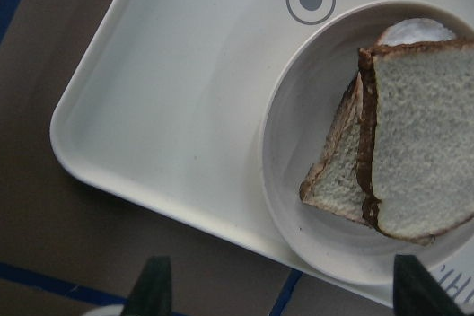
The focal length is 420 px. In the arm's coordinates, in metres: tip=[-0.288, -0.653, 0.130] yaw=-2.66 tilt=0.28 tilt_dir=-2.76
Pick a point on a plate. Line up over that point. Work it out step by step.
Plate: at (345, 250)
Going straight down, the gripper lands at: (214, 184)
Error right in the picture: about 0.099 m
Error up in the picture: about -0.061 m
Picture right, in the arm's axes = (cos(yaw), sin(yaw)) = (cos(-2.66), sin(-2.66)) = (-0.886, -0.463)
Picture up, in the arm's axes = (-sin(yaw), cos(yaw)) = (0.463, -0.886)
Move = error right * picture right + error up * picture up = 0.099 * (-0.886, -0.463) + (-0.061) * (0.463, -0.886) = (-0.116, 0.008) m
New position = tip + move = (-0.288, -0.653) + (-0.116, 0.008) = (-0.404, -0.645) m
Distance to move = sqrt((-0.116)^2 + 0.008^2) = 0.116 m
Lined up before moving (within 0.02 m)? 0.116 >= 0.02, so no
